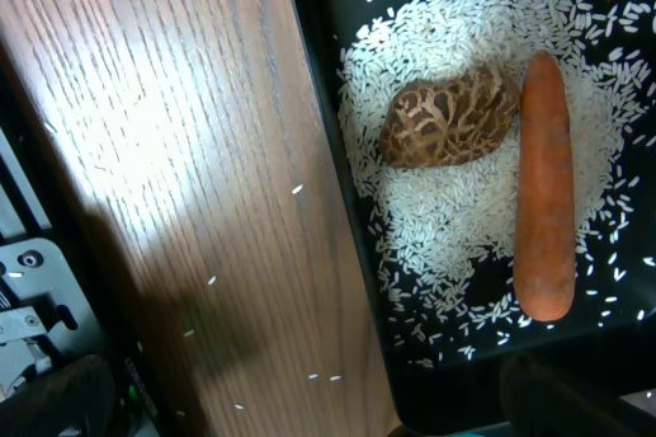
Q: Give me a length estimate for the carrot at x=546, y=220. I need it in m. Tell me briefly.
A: About 0.131 m, I think.
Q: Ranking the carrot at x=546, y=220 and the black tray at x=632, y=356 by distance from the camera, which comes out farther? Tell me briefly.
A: That would be the black tray.
